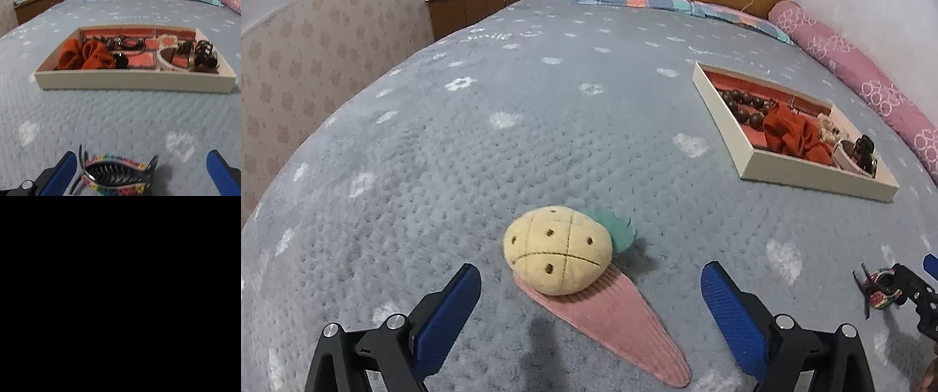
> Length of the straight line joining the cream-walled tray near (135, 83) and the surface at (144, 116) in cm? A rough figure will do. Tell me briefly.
Measured point to point, the cream-walled tray near (135, 83) and the surface at (144, 116) are 5cm apart.
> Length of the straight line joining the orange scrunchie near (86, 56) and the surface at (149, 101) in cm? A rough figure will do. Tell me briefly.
Measured point to point, the orange scrunchie near (86, 56) and the surface at (149, 101) are 12cm apart.
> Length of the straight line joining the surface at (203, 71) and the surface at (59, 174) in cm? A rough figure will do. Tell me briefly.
Measured point to point, the surface at (203, 71) and the surface at (59, 174) are 28cm apart.
